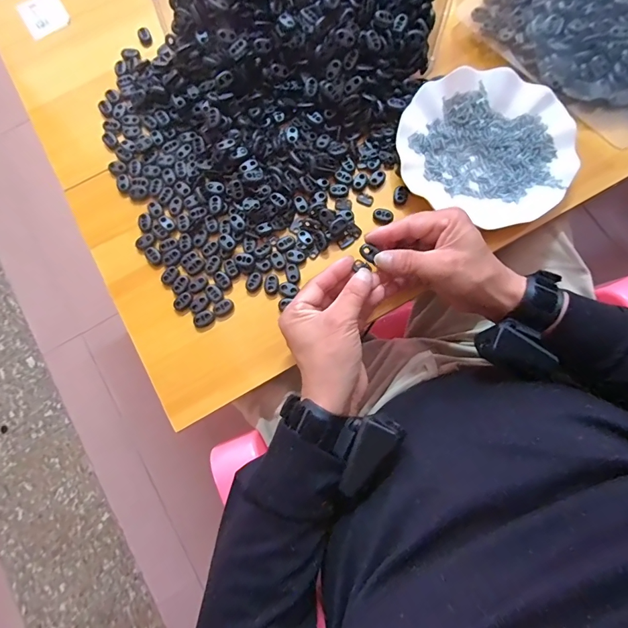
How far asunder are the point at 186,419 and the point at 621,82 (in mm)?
576

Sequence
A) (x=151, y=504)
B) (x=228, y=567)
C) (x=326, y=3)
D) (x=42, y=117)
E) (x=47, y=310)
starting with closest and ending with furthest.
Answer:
(x=228, y=567) < (x=326, y=3) < (x=42, y=117) < (x=151, y=504) < (x=47, y=310)

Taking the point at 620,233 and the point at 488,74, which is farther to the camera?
the point at 620,233

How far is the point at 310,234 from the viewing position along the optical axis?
1.365ft

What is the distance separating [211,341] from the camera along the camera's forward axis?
40.4 centimetres

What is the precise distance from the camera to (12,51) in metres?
0.478

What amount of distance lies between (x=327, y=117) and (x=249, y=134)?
8.8cm

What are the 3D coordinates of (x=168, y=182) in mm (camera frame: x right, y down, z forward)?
(-161, -146, 435)

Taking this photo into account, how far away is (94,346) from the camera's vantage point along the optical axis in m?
0.913

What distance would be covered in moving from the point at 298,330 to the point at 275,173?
7.46 inches

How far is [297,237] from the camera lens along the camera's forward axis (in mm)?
416

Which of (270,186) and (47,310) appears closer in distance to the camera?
(270,186)

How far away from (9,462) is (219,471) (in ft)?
2.544

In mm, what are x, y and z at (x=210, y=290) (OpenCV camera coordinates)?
(-108, -25, 408)

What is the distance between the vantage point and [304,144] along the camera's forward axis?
1.408 ft

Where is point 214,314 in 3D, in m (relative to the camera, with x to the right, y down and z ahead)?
(-0.103, 0.000, 0.404)

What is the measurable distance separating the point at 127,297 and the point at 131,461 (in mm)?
591

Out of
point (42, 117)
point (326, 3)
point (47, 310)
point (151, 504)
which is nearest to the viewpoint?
point (326, 3)

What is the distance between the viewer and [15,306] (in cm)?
94.3

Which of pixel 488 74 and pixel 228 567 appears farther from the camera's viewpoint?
pixel 488 74

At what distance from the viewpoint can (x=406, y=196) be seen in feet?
1.385

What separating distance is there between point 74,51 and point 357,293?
18.61 inches

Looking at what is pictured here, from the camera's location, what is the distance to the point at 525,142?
424mm
